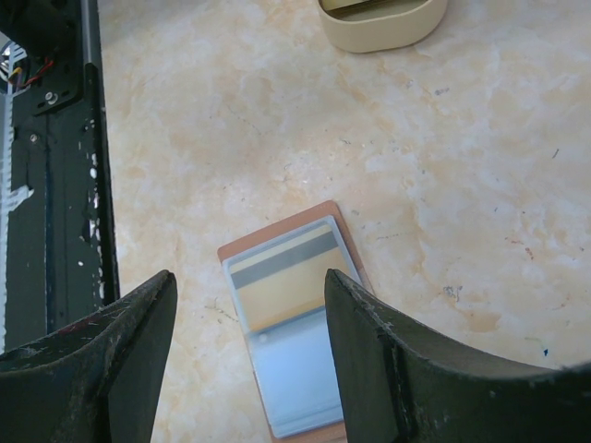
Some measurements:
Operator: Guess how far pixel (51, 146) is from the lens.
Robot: 41.7 centimetres
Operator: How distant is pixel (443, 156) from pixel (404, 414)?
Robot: 26.3 centimetres
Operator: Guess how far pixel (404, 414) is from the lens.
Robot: 7.4 centimetres
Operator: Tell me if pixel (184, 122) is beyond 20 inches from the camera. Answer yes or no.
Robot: No
